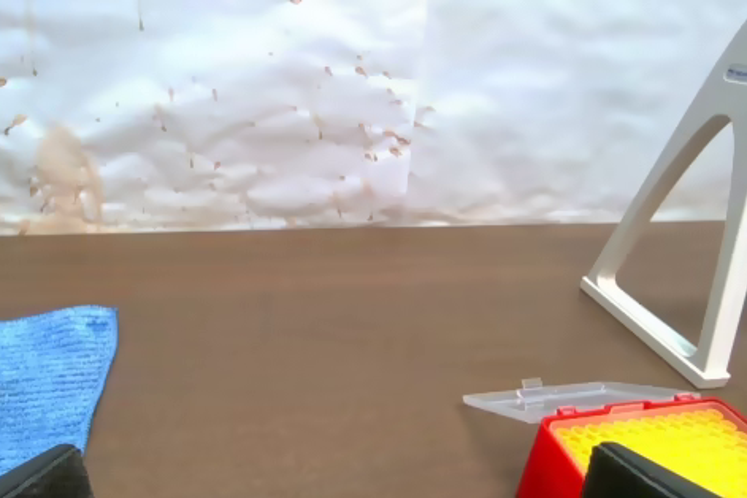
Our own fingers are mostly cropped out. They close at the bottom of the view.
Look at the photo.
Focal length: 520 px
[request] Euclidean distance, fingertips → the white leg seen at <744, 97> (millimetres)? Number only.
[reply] 434
